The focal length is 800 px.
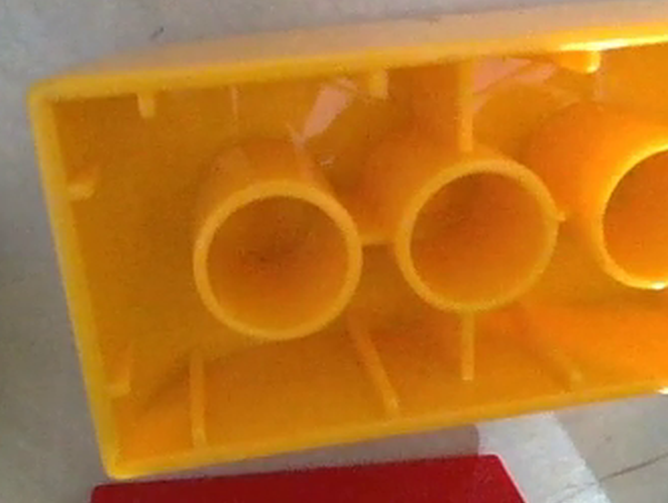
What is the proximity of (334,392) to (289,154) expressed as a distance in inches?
0.81

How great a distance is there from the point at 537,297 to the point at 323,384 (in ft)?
0.074

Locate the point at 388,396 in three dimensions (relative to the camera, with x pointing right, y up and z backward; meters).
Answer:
(0.005, -0.012, -0.066)

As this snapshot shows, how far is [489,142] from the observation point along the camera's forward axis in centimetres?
7.5

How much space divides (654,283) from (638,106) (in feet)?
0.057

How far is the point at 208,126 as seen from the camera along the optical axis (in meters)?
0.068

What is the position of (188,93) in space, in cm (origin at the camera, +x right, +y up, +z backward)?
(-1.2, 1.3, -6.6)

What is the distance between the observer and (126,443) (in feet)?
0.206

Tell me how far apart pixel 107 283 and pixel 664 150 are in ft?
0.153

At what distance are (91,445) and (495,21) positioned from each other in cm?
6.0

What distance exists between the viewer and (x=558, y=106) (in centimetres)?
7.4

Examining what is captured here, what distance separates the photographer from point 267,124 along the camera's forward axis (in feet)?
0.231

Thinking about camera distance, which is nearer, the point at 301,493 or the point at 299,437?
the point at 299,437

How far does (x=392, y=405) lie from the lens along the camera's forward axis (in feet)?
0.217

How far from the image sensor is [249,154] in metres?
0.066

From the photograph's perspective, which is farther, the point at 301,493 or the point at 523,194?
the point at 301,493

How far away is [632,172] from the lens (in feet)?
0.231

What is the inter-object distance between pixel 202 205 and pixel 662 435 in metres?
0.069

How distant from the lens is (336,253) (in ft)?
0.207

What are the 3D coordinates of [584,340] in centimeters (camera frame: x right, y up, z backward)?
(2.3, -0.8, -7.3)
